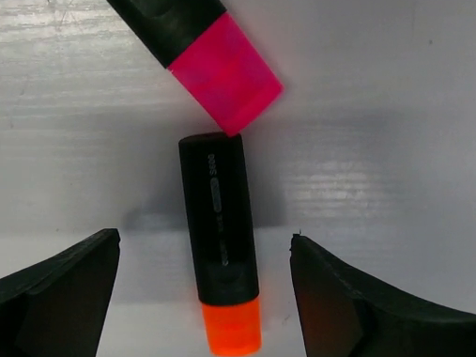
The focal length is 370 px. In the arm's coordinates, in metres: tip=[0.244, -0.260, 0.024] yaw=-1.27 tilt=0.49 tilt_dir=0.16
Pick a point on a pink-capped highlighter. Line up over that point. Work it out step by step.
Pink-capped highlighter: at (170, 7)
Going straight down, the gripper lands at: (201, 240)
Gap right in the image: about -0.008 m
Gap up in the image: about 0.084 m
Image right, in the arm's axes = (cos(yaw), sin(yaw)) = (cos(-1.27), sin(-1.27)) = (0.296, -0.955)
Image up, in the arm's axes = (-sin(yaw), cos(yaw)) = (0.955, 0.296)
Move = gap right * image right + gap up * image up = -0.008 * (0.296, -0.955) + 0.084 * (0.955, 0.296) = (0.078, 0.033) m
Target = tip + move = (0.244, -0.260) + (0.078, 0.033) = (0.322, -0.227) m
Distance to move = sqrt(0.078^2 + 0.033^2) = 0.085 m
Lined up before the move (within 0.02 m)? 0.085 >= 0.02, so no
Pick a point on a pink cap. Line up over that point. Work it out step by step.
Pink cap: at (220, 69)
Going straight down, the gripper lands at: (201, 240)
Gap right in the image: about 0.006 m
Gap up in the image: about 0.066 m
Image right, in the arm's axes = (cos(yaw), sin(yaw)) = (cos(-1.27), sin(-1.27)) = (0.296, -0.955)
Image up, in the arm's axes = (-sin(yaw), cos(yaw)) = (0.955, 0.296)
Move = gap right * image right + gap up * image up = 0.006 * (0.296, -0.955) + 0.066 * (0.955, 0.296) = (0.065, 0.014) m
Target = tip + move = (0.244, -0.260) + (0.065, 0.014) = (0.309, -0.246) m
Distance to move = sqrt(0.065^2 + 0.014^2) = 0.066 m
Lined up before the move (within 0.02 m)? 0.066 >= 0.02, so no
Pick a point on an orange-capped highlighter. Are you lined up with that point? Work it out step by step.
Orange-capped highlighter: at (213, 165)
Going straight down, the gripper lands at: (201, 240)
Gap right in the image: about 0.005 m
Gap up in the image: about 0.032 m
Image right, in the arm's axes = (cos(yaw), sin(yaw)) = (cos(-1.27), sin(-1.27)) = (0.296, -0.955)
Image up, in the arm's axes = (-sin(yaw), cos(yaw)) = (0.955, 0.296)
Move = gap right * image right + gap up * image up = 0.005 * (0.296, -0.955) + 0.032 * (0.955, 0.296) = (0.032, 0.005) m
Target = tip + move = (0.244, -0.260) + (0.032, 0.005) = (0.276, -0.255) m
Distance to move = sqrt(0.032^2 + 0.005^2) = 0.032 m
Lined up (within 0.02 m)? 0.032 >= 0.02, so no
